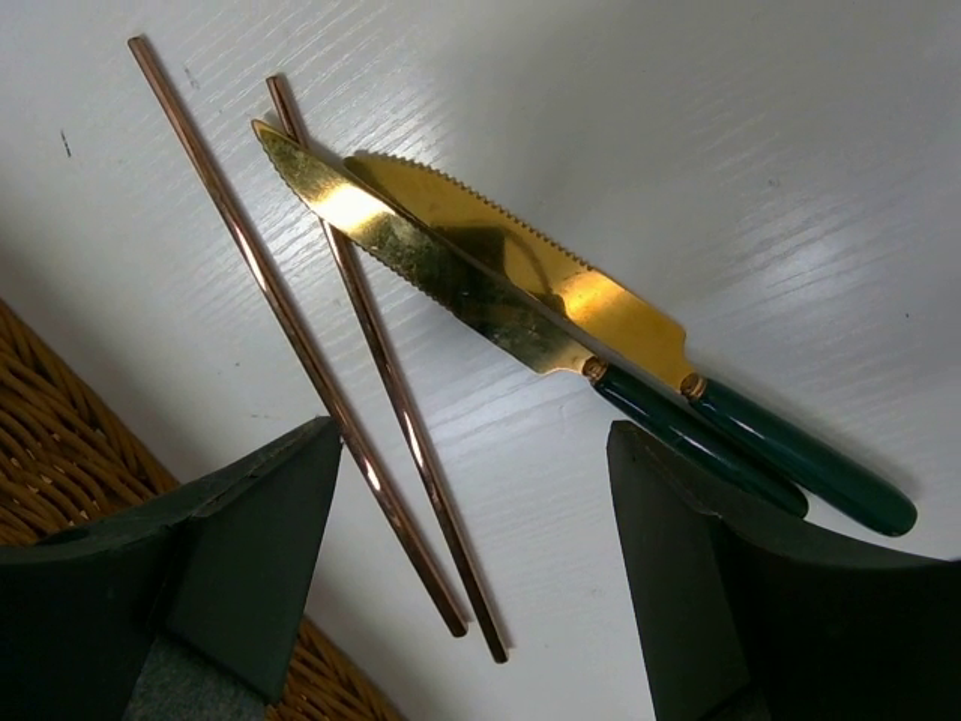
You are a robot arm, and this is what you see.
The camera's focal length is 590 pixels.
The woven tray near (75, 466) is fixed in place; which horizontal direction should the gold knife near (418, 211) be shifted to reach it?
(1) right
(2) left
2
Compared with the gold knife near (418, 211), is the teal handle near (808, 461) further right or left in the photo?
(1) right
(2) left
1
To reach the gold knife near (418, 211), which vertical direction in the picture must the woven tray near (75, 466) travel?
(1) down
(2) up
2
